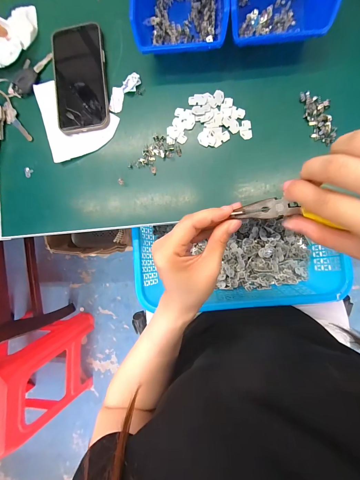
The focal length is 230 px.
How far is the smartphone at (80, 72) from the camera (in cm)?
34.4
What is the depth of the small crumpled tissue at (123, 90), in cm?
34.0
